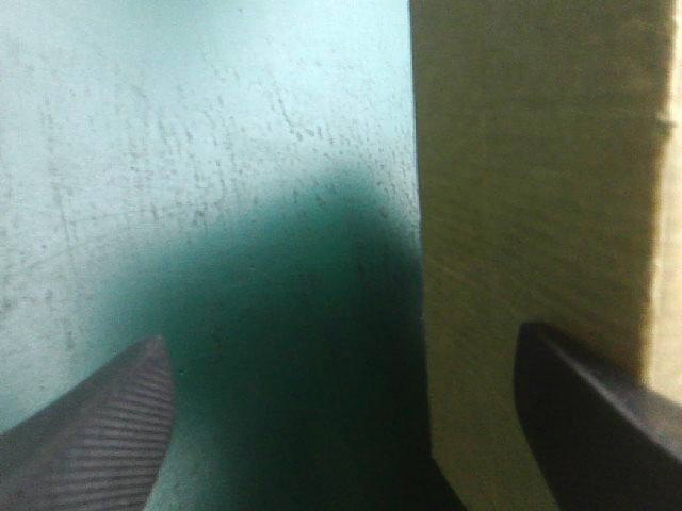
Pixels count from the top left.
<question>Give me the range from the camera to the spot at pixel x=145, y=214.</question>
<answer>11.7 inches</answer>
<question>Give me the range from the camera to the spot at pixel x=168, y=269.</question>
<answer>11.6 inches</answer>
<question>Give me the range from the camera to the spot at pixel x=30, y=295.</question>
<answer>10.0 inches</answer>
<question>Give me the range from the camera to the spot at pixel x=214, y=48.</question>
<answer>13.8 inches</answer>
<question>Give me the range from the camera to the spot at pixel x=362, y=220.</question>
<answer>15.2 inches</answer>
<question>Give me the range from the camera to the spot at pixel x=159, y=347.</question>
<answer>4.4 inches</answer>
